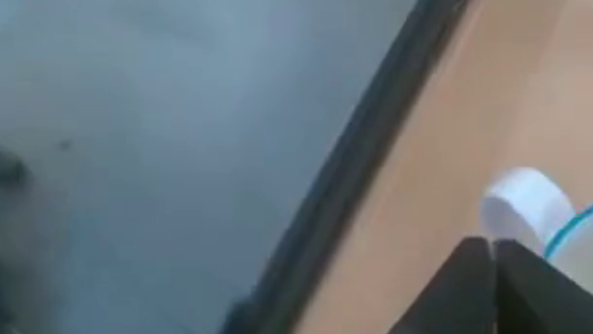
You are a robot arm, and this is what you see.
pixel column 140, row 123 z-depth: 47 inches.
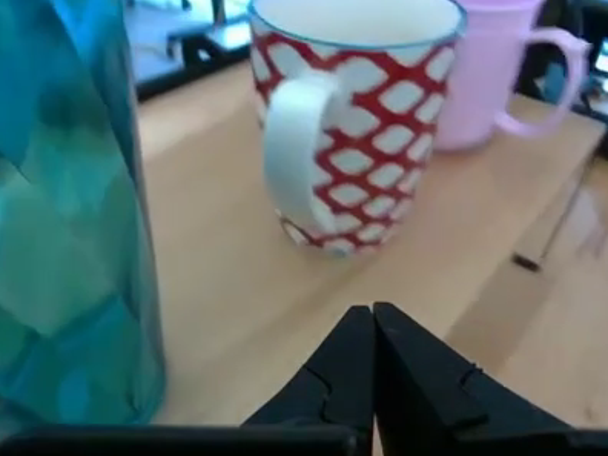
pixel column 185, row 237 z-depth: 10 inches.
